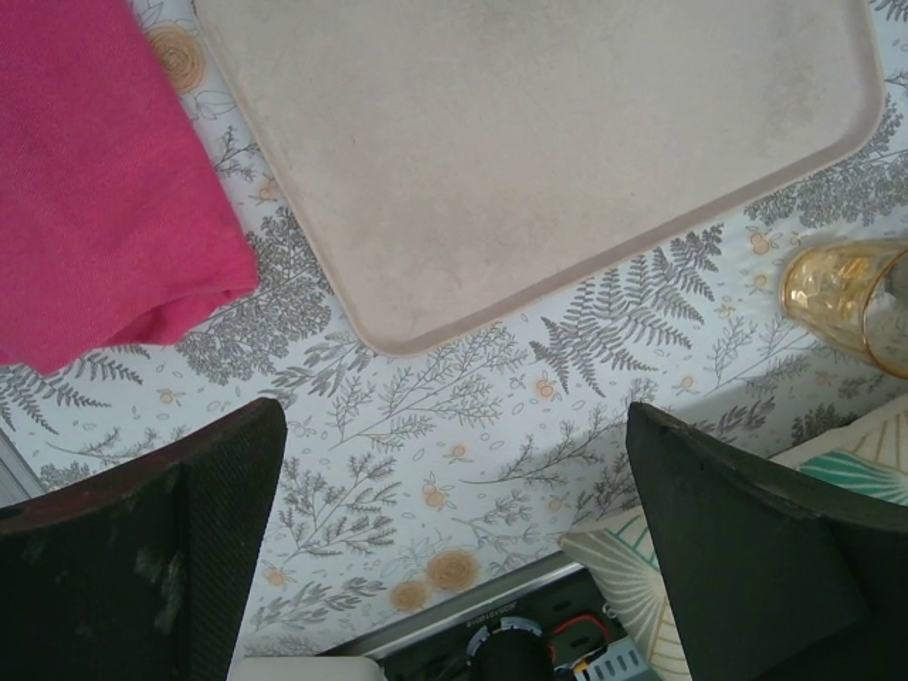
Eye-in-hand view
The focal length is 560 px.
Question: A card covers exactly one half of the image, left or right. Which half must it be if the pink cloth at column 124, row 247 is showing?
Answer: Right

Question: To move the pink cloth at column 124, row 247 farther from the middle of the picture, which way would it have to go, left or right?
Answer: Left

